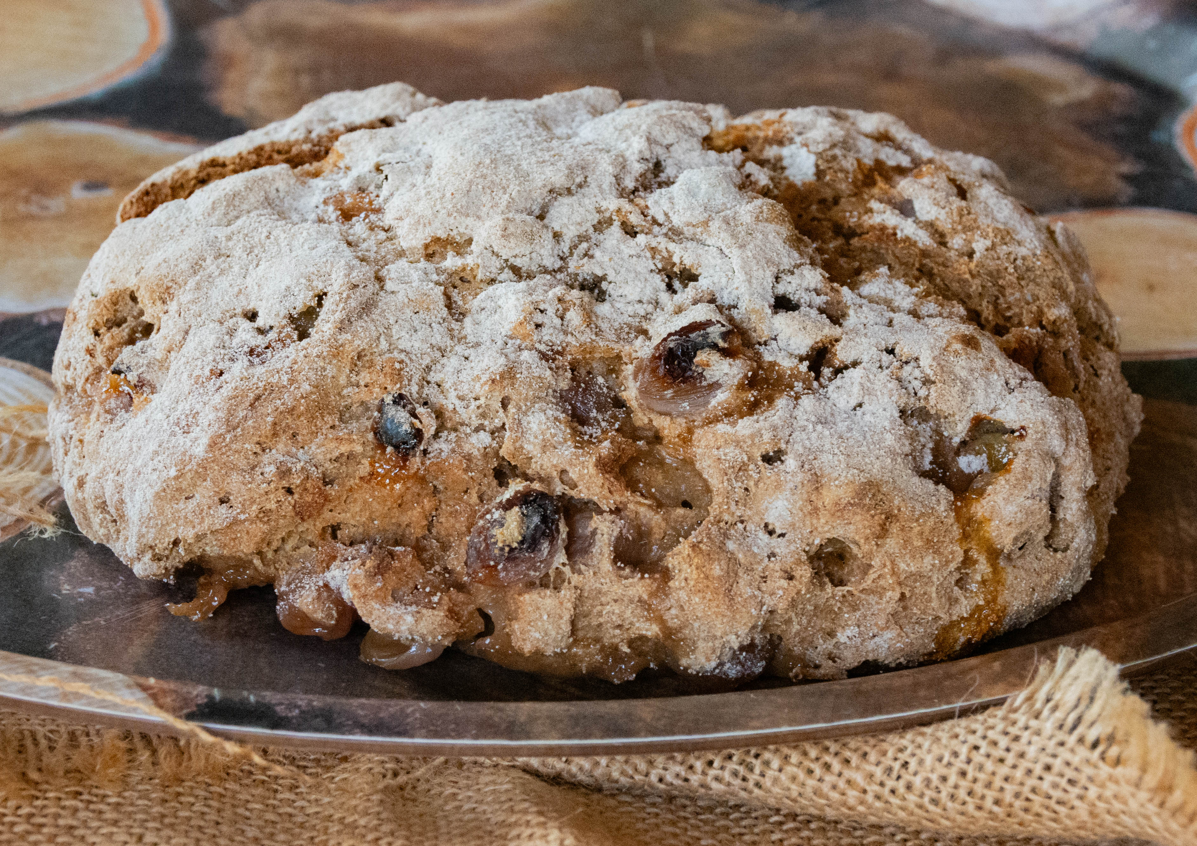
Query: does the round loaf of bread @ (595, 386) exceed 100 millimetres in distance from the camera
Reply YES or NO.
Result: YES.
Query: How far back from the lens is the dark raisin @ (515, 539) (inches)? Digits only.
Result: 9.2
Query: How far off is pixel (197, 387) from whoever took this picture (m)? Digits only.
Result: 0.241
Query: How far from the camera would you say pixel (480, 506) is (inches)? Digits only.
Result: 9.4
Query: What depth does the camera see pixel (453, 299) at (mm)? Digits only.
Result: 250
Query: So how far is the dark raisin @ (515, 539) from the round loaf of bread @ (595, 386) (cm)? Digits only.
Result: 3.0
